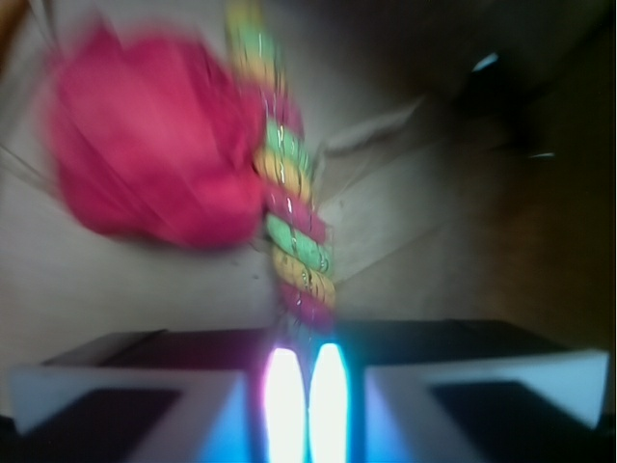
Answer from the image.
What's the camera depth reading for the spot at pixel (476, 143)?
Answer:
about 0.112m
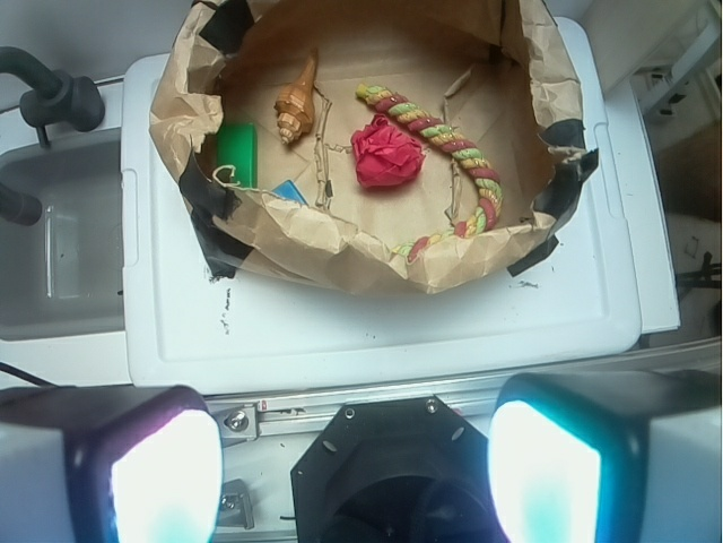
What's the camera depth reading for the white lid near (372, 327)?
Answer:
about 0.292m
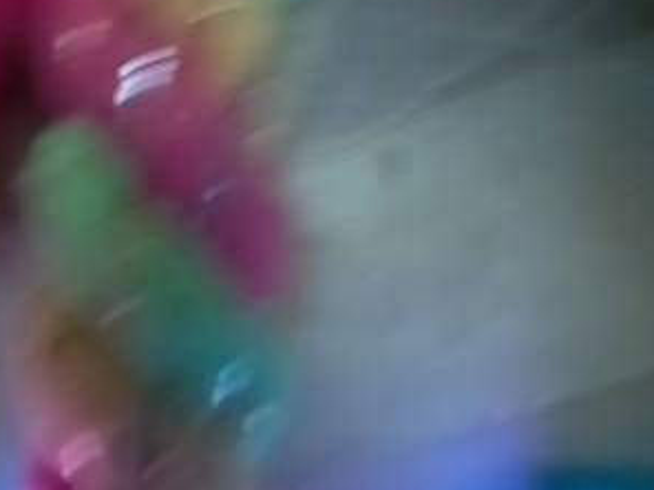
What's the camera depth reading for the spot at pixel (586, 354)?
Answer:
about 0.072m
